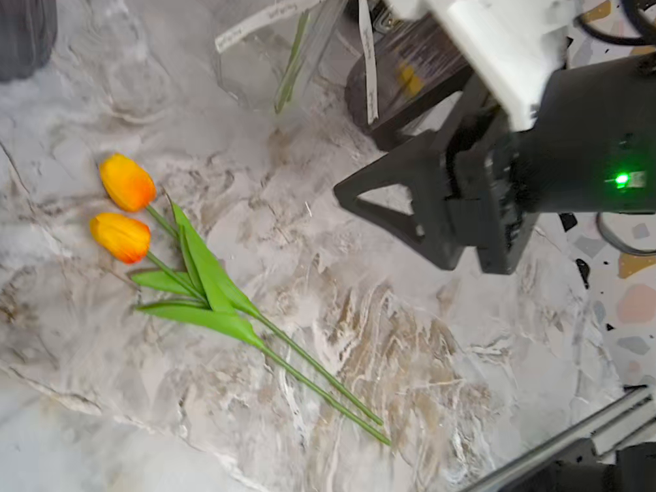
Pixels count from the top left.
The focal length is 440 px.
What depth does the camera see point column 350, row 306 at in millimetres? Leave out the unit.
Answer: 458
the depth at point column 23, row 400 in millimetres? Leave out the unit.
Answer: 258
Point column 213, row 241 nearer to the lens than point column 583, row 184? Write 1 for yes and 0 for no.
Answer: 0
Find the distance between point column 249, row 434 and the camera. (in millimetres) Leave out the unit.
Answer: 343
